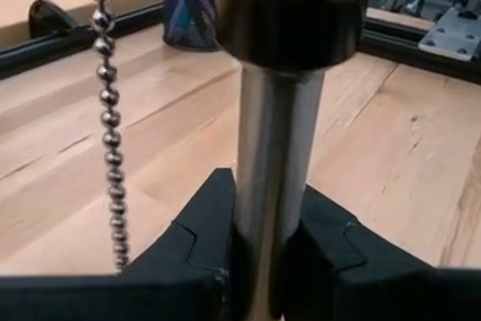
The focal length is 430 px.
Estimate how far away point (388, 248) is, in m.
0.07
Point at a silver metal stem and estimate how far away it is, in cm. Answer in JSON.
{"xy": [280, 96], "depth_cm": 6.1}
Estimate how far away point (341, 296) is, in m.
0.06
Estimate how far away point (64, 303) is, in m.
0.04
